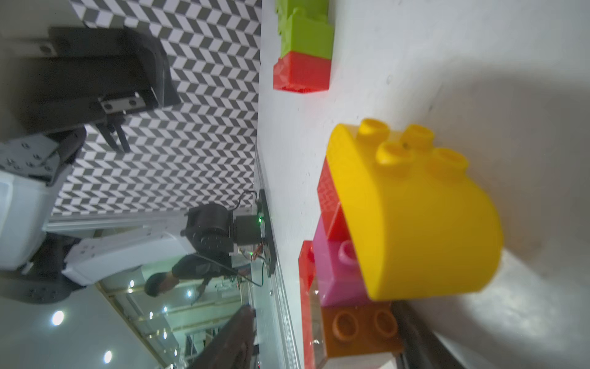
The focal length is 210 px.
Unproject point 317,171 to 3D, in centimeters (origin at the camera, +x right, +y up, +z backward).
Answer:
(1.1, 1.4, -16.4)

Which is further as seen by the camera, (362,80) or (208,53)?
(208,53)

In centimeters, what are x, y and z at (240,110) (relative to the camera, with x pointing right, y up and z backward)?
(-19.5, 22.8, -63.3)

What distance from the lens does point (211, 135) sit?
0.646 metres

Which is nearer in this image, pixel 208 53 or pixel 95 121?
pixel 95 121

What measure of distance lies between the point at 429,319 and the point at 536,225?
46 mm

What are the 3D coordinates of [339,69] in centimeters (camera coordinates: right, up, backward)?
(2.2, 7.1, -12.9)

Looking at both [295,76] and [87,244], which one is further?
[87,244]

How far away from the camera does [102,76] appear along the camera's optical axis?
188 millimetres

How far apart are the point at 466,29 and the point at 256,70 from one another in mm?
618

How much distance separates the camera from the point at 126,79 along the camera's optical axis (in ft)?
0.648

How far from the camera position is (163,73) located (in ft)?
0.649

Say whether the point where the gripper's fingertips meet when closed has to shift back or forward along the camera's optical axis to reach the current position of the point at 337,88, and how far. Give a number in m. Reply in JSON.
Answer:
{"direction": "forward", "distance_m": 0.038}

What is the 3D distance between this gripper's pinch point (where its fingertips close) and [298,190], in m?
0.126

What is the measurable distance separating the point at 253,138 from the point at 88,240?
1.522 ft

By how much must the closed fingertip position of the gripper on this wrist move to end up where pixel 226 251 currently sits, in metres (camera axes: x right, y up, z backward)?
(-0.166, -0.068, -0.333)

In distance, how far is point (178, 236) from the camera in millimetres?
393

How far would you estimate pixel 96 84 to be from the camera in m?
0.186

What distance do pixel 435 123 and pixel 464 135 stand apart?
0.010 meters

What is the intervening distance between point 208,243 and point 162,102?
10.45 inches

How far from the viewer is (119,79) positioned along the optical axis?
0.194 m

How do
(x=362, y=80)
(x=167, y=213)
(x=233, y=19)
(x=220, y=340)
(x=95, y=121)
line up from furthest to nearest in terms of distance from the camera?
(x=167, y=213) → (x=233, y=19) → (x=95, y=121) → (x=362, y=80) → (x=220, y=340)

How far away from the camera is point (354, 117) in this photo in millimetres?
115

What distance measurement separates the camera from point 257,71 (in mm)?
587

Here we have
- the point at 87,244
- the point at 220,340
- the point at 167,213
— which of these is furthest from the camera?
the point at 167,213

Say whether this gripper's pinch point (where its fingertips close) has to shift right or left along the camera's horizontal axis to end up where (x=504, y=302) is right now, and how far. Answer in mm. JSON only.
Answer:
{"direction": "right", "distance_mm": 47}

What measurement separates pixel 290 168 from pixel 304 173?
4.8 centimetres
